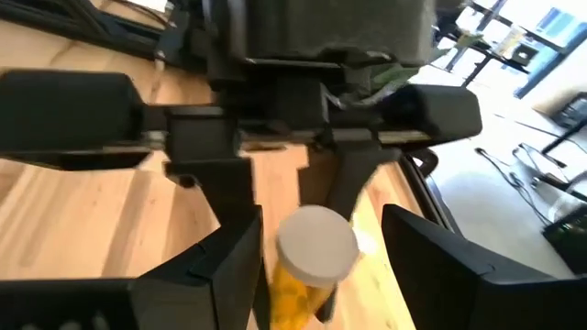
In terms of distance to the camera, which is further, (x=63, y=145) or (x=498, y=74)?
(x=498, y=74)

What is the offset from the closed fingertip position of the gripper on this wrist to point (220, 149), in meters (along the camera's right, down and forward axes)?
(-0.041, -0.024, 0.004)

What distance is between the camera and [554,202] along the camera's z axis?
9.012 ft

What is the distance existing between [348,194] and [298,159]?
0.295 m

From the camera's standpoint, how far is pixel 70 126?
0.092 meters

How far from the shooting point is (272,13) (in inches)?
3.20

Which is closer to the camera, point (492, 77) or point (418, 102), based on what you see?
point (418, 102)

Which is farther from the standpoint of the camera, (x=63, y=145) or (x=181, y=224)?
(x=181, y=224)

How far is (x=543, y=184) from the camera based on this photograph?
2905mm

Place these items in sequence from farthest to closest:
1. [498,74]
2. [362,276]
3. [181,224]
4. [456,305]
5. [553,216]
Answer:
[498,74] > [553,216] > [362,276] > [181,224] > [456,305]

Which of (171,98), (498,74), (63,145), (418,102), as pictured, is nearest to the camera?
(63,145)

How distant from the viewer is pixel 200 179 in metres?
0.112

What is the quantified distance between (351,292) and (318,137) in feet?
0.798

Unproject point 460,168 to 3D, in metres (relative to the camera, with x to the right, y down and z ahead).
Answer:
(1.378, 0.025, 2.528)

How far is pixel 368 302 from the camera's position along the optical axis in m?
0.325

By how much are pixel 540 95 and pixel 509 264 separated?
531.9cm

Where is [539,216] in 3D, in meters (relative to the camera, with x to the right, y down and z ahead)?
(2.022, 0.435, 2.478)

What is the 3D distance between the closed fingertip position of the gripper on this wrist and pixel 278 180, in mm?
290

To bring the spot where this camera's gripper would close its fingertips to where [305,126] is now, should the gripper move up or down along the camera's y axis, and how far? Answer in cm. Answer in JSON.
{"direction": "up", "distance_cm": 3.5}

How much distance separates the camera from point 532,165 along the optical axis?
117.44 inches

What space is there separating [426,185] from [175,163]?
0.480 meters

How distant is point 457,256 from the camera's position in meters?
0.067

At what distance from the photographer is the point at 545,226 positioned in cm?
238.1

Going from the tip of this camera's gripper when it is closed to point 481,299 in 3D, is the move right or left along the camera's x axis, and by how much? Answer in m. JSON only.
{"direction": "right", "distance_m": 0.025}

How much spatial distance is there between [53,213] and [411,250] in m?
0.307

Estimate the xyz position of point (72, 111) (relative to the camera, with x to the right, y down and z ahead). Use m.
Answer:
(-0.071, -0.017, 0.092)

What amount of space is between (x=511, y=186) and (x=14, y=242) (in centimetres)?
322.5
